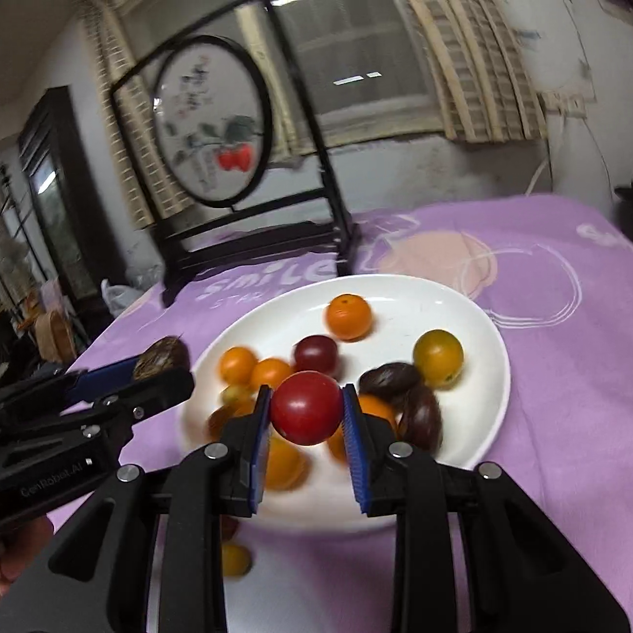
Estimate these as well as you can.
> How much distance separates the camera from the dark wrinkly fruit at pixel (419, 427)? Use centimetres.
Approx. 14.4 cm.
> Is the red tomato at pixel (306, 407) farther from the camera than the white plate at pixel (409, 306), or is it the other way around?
The white plate.
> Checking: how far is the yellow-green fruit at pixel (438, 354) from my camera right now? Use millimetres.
Approx. 187 mm.
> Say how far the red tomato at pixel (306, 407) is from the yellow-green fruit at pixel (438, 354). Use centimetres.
Approx. 12.1 cm.
